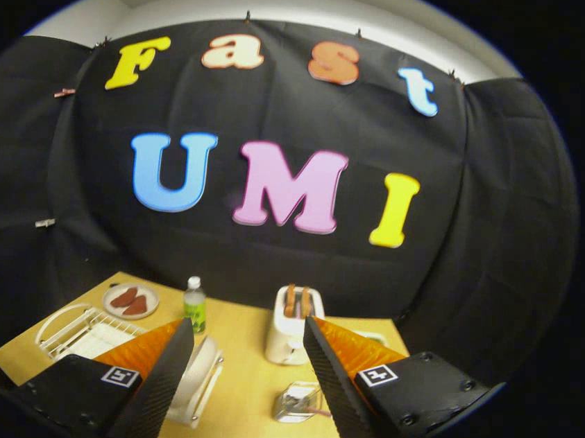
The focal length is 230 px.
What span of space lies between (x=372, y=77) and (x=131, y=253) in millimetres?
1227

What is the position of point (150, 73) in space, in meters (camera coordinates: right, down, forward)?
(-0.509, -0.678, 0.573)

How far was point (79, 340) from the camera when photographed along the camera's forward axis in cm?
29.0

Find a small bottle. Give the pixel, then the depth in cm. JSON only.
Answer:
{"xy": [196, 304], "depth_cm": 46.8}

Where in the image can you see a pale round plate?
(199, 380)

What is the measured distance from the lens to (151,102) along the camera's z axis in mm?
604

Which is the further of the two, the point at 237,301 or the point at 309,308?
the point at 237,301

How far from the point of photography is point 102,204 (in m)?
0.647

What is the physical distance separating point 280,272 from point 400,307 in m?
0.604

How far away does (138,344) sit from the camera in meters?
0.080

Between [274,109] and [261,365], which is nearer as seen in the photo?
[261,365]

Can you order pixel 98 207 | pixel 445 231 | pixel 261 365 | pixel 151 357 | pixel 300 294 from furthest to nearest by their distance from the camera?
pixel 445 231 > pixel 98 207 > pixel 300 294 > pixel 261 365 > pixel 151 357

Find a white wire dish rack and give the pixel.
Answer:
(81, 332)

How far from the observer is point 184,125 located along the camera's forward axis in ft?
2.091

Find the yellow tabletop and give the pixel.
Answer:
[248,401]

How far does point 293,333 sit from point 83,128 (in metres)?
1.137

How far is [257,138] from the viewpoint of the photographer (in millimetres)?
677

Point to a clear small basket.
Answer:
(298,401)

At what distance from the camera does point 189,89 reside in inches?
24.19

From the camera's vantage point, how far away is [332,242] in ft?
2.510

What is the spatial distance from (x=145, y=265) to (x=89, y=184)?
457mm

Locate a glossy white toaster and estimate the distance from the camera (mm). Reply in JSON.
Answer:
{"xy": [293, 325], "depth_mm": 435}

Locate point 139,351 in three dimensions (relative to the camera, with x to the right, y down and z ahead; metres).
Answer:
(-0.072, 0.076, 0.075)
